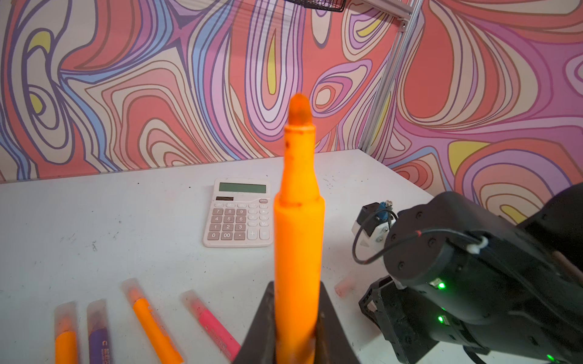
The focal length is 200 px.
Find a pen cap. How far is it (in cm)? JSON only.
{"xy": [65, 311], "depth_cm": 23.6}
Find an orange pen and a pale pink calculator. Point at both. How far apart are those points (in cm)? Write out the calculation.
Orange pen: at (298, 203), depth ≈ 5.4 cm
Pale pink calculator: at (240, 221), depth ≈ 37.5 cm
Offset across the image ≈ 12.1 cm
Depth offset = 37.5 − 5.4 = 32.1 cm
Distance = √(offset across the image² + depth offset²) = √(12.1² + 32.1²) = 34.3 cm
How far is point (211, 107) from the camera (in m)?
0.54
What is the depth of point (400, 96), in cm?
75.2
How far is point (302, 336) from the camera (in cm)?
6.3
